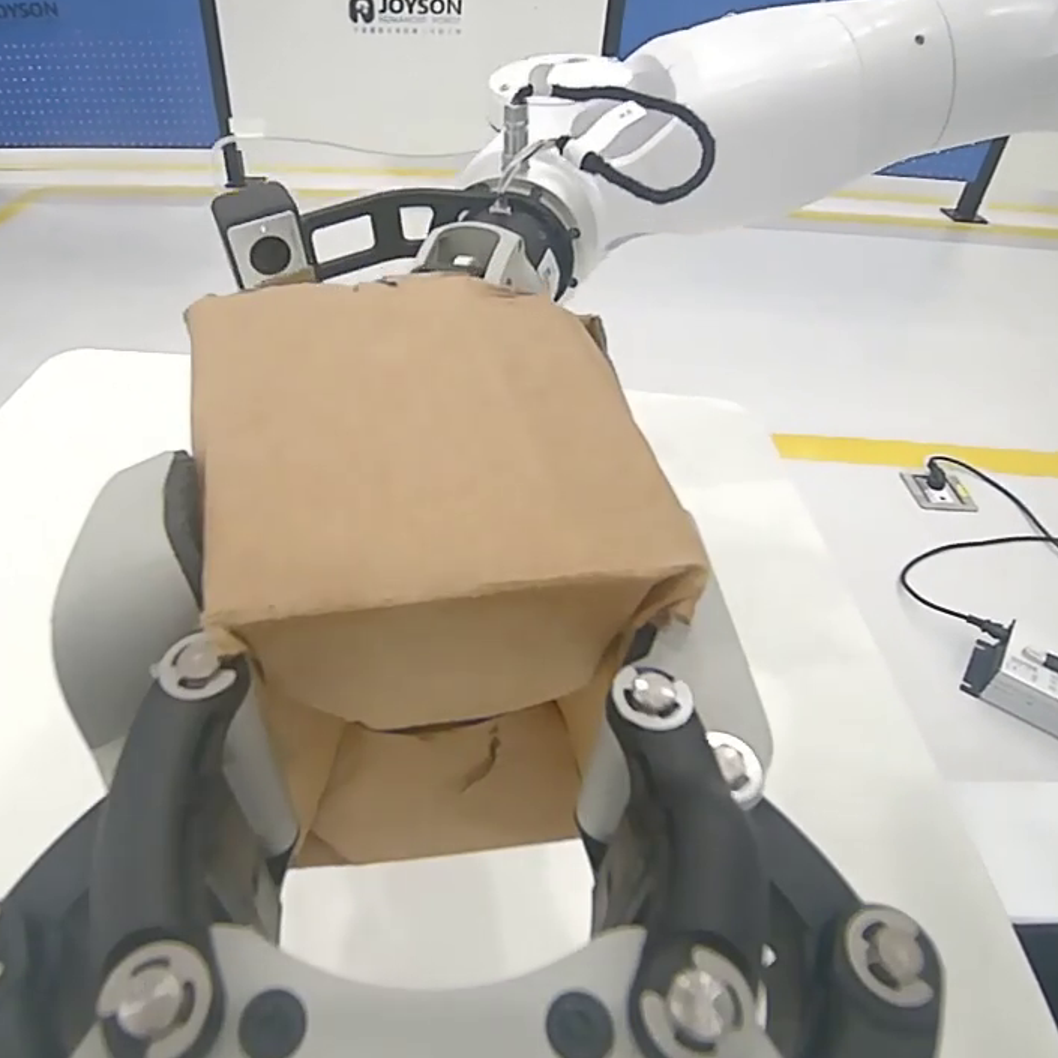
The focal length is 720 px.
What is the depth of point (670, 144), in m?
0.290
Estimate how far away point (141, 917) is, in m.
0.064
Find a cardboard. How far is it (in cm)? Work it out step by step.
Location: (449, 527)
Endpoints: (205, 582), (700, 546)
Size in pixels = √((700 − 205)² + (582 − 546)²) = 496 px
Physical size ≈ 6.7 cm
Distance = focal length × physical size ÷ size in pixels = 720 × 6.7 ÷ 496 = 9.7 cm
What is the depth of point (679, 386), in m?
1.867
